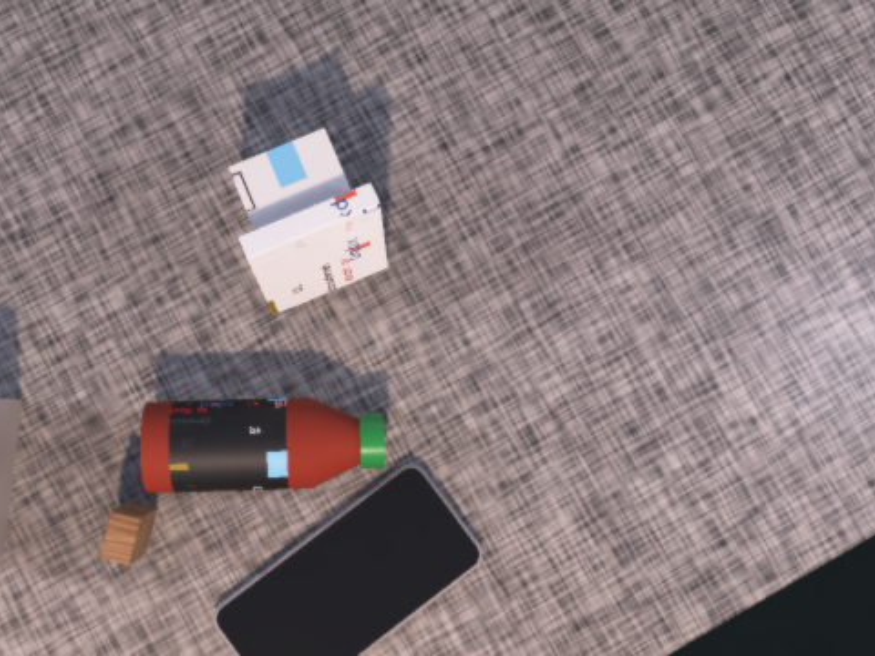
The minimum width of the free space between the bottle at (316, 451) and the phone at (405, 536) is 0.5 in.
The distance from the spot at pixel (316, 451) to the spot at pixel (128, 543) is 4.3 in.
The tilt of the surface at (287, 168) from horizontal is 0°.
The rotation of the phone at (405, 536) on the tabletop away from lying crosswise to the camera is 37°.
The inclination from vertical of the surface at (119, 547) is 90°.
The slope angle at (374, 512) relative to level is 0°.
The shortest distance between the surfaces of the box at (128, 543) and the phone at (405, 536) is 2.0 in.
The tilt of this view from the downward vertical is 8°.
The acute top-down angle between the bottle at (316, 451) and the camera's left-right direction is 2°.
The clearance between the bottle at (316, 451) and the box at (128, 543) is 0.4 in.
